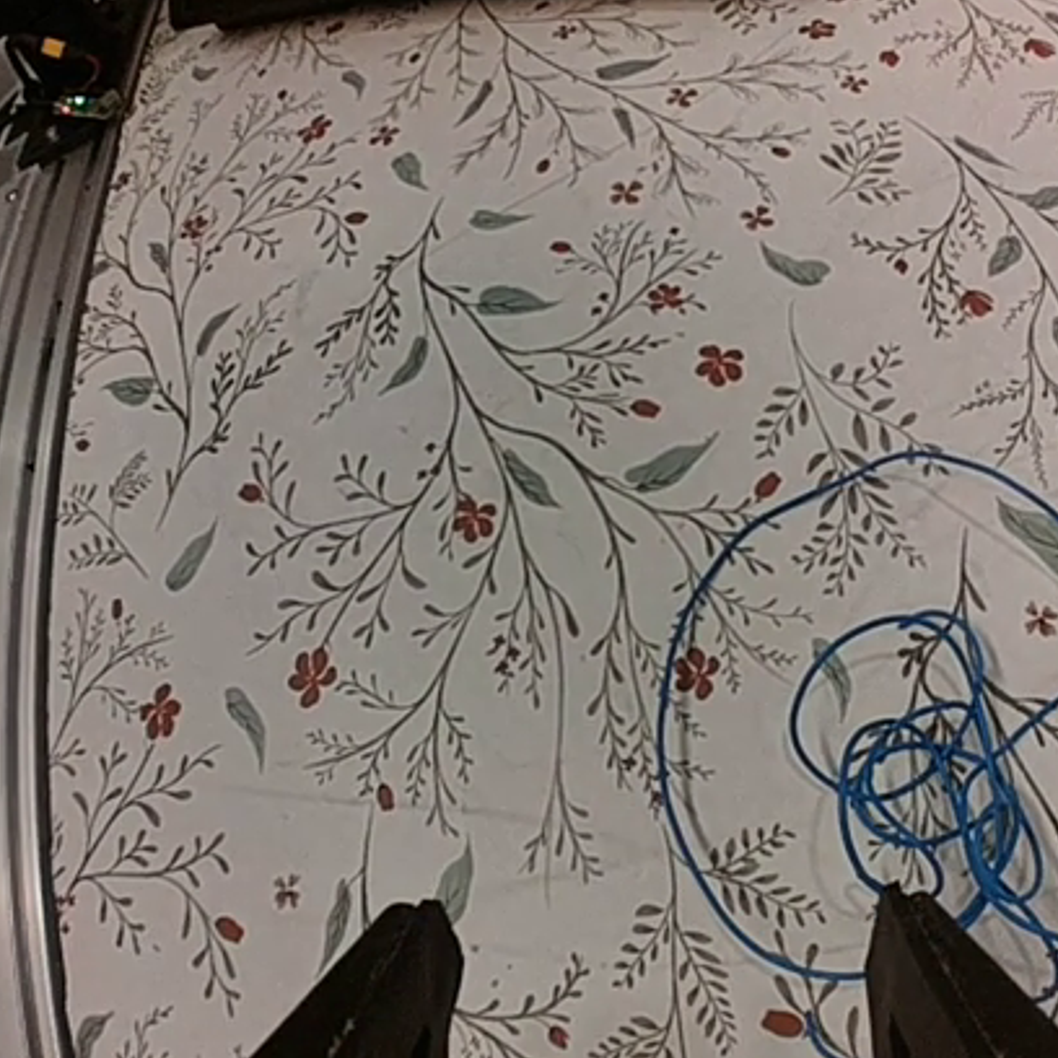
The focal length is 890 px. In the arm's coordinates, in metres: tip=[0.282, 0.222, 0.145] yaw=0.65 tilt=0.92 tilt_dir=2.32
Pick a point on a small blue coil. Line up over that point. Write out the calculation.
Small blue coil: pixel (989, 831)
Spot straight below the gripper: (723, 920)
Error right in the picture ≈ 0.073 m
Error up in the picture ≈ 0.018 m
Picture right, in the arm's axes = (cos(yaw), sin(yaw)) = (cos(0.65), sin(0.65)) = (0.796, 0.605)
Picture up, in the arm's axes = (-sin(yaw), cos(yaw)) = (-0.605, 0.796)
Move = error right * picture right + error up * picture up = 0.073 * (0.796, 0.605) + 0.018 * (-0.605, 0.796) = (0.047, 0.058) m
New position = tip + move = (0.282, 0.222) + (0.047, 0.058) = (0.329, 0.280) m
Length of the move = sqrt(0.047^2 + 0.058^2) = 0.075 m
Lined up already (within 0.02 m)? 0.075 >= 0.02, so no
